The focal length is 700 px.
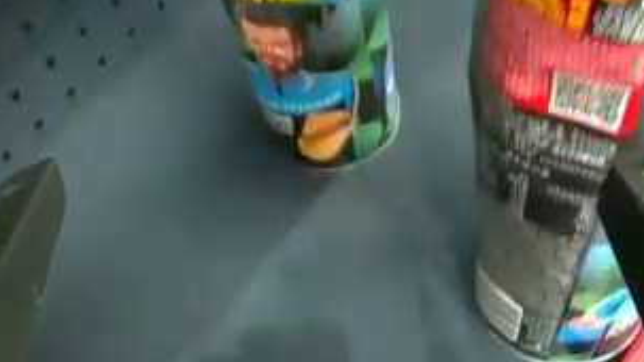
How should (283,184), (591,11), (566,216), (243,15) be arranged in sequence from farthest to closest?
(283,184) → (243,15) → (566,216) → (591,11)

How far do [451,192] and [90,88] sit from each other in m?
0.21

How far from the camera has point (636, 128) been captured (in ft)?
0.50

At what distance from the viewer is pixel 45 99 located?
0.36m

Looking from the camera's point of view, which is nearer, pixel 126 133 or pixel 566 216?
pixel 566 216

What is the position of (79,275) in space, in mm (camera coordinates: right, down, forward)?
(-115, 45, 321)

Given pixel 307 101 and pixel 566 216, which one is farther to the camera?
pixel 307 101

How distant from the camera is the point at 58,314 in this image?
312 millimetres

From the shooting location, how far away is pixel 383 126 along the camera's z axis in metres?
0.32

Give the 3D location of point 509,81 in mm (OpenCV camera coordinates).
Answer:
(44, -23, 166)

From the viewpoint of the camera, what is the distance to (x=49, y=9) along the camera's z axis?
34.1 cm

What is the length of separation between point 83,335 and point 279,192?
0.361 ft

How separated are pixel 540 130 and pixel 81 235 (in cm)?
24.2

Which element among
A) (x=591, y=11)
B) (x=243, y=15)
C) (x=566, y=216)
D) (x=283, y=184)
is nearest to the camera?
(x=591, y=11)

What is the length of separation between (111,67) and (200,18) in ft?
0.20

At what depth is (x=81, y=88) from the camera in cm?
37.7

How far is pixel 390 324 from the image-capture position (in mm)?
277

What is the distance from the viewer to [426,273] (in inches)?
11.26

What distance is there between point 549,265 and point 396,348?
0.08m

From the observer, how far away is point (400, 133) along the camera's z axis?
33.1 centimetres

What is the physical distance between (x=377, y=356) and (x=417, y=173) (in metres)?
0.09

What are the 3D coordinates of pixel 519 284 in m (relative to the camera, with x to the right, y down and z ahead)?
(0.064, 0.034, 0.226)
